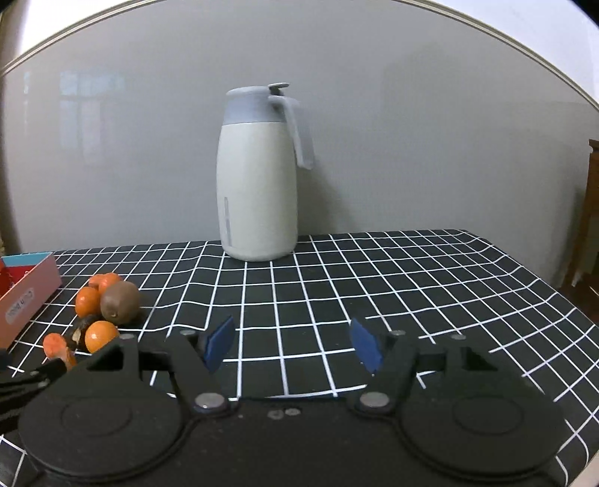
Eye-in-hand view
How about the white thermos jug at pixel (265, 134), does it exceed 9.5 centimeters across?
yes
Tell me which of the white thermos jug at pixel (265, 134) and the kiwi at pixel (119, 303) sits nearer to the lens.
the kiwi
